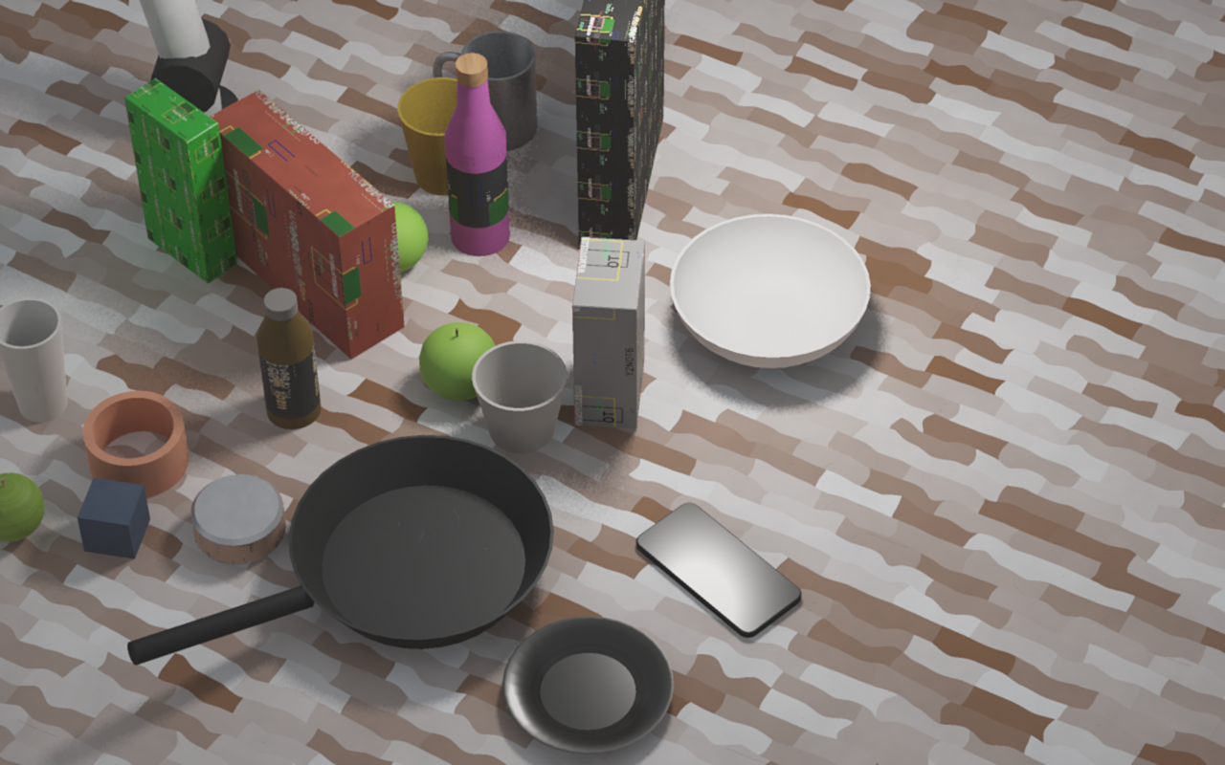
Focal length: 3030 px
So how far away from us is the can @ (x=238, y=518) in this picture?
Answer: Roughly 276 cm from the viewpoint.
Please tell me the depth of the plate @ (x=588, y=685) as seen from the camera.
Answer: It's about 267 cm away.
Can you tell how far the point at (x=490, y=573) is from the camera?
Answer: About 276 cm.
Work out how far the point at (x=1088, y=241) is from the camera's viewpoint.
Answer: Its depth is about 305 cm.
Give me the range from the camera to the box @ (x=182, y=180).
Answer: It's 292 cm away.
